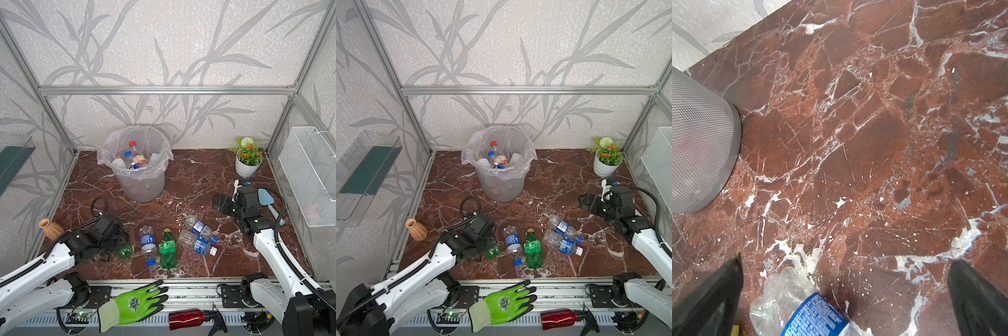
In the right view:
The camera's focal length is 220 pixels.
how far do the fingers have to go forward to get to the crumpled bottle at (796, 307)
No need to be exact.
It's 5 centimetres.

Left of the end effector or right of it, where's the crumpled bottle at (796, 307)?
Pretty sure it's left.

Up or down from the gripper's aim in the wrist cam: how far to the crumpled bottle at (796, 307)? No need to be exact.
Offset is 13 centimetres down.

